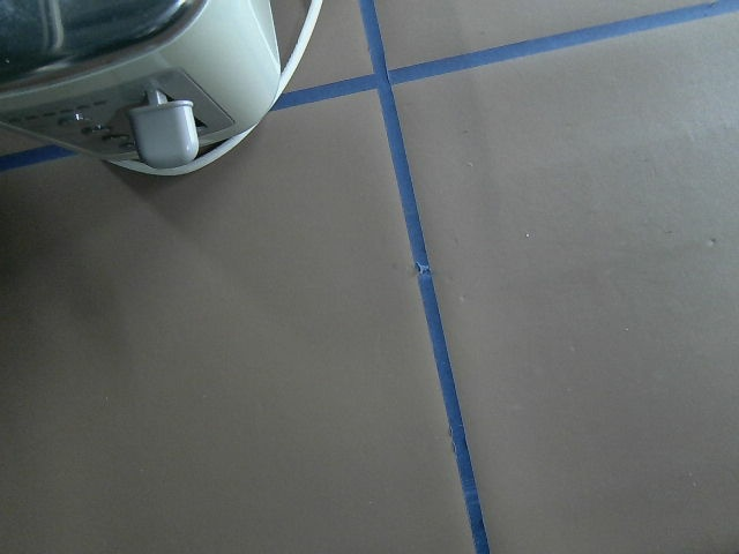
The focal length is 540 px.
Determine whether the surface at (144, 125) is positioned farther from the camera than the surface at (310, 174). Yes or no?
no
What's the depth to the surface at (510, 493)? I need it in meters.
0.389 meters
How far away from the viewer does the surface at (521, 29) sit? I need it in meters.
0.369 meters
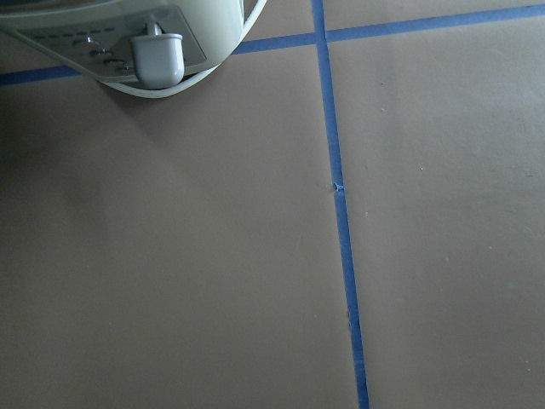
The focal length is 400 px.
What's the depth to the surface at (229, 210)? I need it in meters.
0.361 meters
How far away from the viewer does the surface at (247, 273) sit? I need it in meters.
0.366 meters
